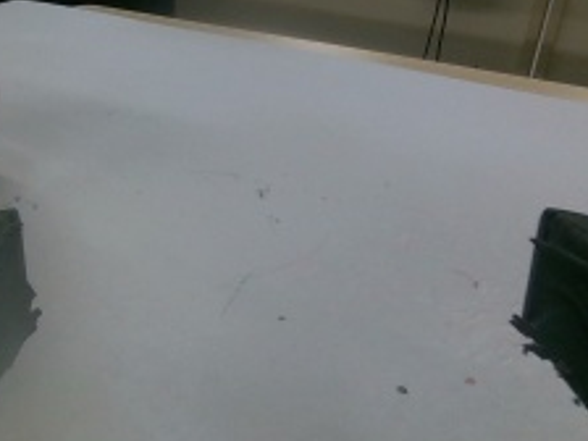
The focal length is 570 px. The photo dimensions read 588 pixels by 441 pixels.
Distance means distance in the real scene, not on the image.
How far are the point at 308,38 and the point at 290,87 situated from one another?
1.293m

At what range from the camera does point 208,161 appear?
0.988ft

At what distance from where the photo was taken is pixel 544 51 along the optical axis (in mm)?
1411

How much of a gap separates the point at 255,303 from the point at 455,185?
134mm

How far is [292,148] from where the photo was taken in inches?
12.55

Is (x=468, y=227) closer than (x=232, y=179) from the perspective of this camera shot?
Yes

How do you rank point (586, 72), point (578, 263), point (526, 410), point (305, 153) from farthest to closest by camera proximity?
point (586, 72) → point (305, 153) → point (526, 410) → point (578, 263)

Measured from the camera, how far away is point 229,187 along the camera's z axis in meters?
0.280

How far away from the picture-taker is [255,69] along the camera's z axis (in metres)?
0.431

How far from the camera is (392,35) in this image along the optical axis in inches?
60.25

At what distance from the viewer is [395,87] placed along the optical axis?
41.0cm

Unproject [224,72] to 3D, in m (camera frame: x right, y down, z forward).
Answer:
(-0.053, -0.111, 0.420)

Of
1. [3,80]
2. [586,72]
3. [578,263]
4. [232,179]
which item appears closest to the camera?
[578,263]

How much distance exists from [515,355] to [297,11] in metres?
1.541

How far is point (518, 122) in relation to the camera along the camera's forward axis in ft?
1.206

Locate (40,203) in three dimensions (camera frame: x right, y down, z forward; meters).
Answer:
(-0.120, -0.008, 0.257)

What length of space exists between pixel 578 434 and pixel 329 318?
79mm

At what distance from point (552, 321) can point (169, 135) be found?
0.873 ft

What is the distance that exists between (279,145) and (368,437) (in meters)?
0.189

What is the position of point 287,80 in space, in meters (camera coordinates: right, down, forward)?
(-0.006, -0.103, 0.416)

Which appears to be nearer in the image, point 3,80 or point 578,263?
point 578,263

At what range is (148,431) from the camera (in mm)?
161

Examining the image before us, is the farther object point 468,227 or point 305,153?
point 305,153
